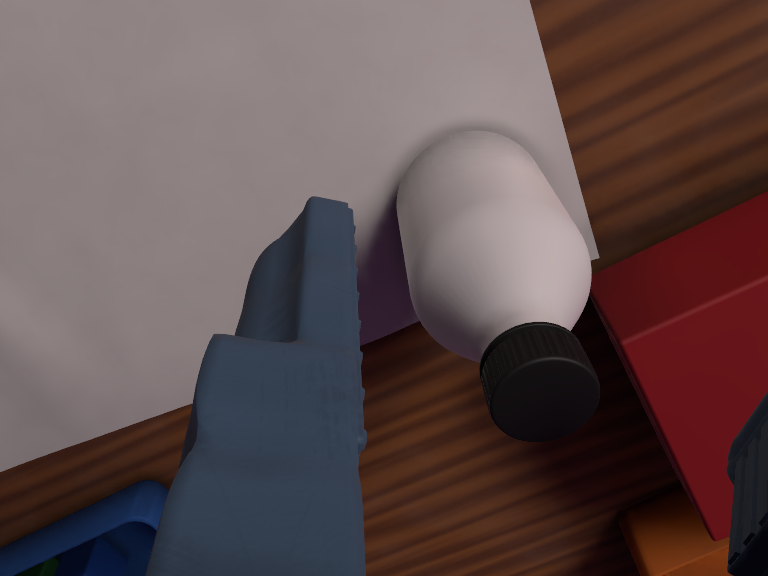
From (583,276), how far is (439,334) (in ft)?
0.175

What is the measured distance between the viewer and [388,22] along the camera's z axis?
27.6 cm

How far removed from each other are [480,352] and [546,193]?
0.067 metres

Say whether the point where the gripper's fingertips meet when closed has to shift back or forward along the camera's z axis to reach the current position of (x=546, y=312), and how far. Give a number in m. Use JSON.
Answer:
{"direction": "forward", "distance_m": 0.067}

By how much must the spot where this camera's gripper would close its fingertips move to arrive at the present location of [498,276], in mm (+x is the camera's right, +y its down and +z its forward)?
(46, 0, 73)

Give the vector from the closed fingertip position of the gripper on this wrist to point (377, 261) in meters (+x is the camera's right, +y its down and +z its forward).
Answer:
(0.006, -0.009, 0.180)

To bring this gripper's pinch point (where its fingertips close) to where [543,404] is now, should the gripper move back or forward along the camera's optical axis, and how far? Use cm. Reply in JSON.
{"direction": "forward", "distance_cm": 4.9}

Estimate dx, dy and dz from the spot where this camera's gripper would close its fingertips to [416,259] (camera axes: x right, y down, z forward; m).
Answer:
(0.021, -0.006, 0.097)

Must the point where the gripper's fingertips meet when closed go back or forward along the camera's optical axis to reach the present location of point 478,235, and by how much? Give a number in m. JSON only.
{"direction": "forward", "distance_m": 0.081}

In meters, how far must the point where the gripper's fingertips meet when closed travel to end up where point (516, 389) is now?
0.072

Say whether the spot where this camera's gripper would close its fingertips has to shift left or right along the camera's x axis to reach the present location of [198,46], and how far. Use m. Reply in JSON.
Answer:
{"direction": "left", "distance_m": 0.064}

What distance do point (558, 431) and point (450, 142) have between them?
135 mm

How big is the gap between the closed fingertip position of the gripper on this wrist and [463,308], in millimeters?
86

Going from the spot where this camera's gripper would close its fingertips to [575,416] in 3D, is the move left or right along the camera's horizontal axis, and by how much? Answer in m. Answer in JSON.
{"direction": "right", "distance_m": 0.065}

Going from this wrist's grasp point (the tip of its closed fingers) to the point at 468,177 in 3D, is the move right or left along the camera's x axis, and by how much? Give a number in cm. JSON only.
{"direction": "right", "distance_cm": 4.0}

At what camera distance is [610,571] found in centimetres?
46.7

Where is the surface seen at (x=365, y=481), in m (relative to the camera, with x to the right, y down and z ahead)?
(-0.011, 0.113, 0.410)

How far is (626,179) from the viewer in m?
0.318

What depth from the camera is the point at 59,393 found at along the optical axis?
1.187ft

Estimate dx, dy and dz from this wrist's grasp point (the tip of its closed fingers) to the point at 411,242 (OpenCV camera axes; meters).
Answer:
(0.020, -0.013, 0.109)
